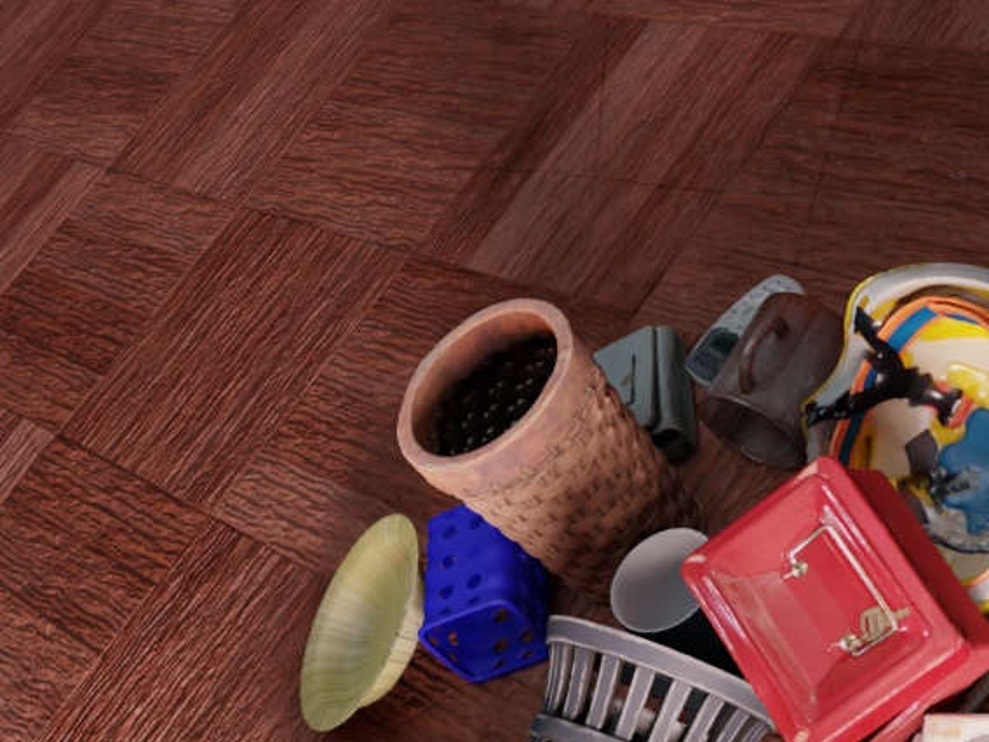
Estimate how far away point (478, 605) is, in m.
1.205
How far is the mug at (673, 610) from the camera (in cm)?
113.7
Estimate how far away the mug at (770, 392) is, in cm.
119.6
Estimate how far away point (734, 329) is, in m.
1.284
